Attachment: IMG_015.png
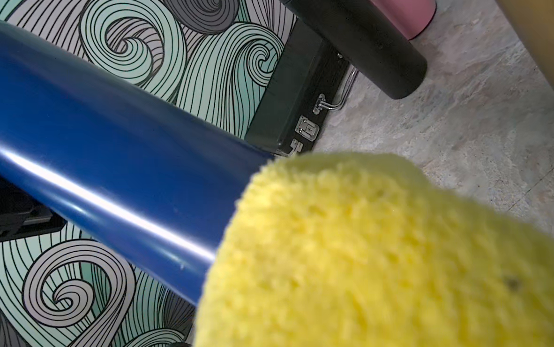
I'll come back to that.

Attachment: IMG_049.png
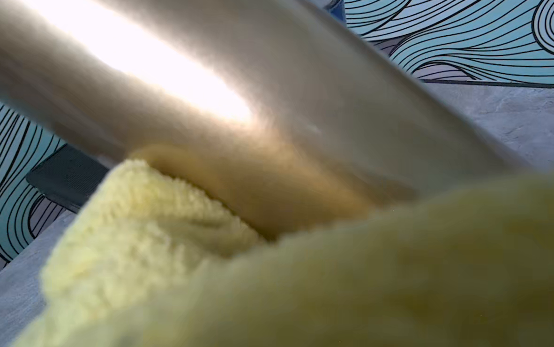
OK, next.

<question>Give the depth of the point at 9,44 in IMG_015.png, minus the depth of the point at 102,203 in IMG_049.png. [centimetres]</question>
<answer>6.4cm</answer>
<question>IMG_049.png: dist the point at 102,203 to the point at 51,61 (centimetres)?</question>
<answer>3.6cm</answer>
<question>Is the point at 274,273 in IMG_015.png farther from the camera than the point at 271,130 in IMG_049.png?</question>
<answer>no</answer>
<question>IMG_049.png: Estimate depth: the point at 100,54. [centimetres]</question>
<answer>8.0cm</answer>
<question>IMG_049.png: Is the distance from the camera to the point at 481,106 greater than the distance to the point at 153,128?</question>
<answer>yes</answer>
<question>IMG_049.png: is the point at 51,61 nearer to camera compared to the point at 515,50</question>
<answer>yes</answer>
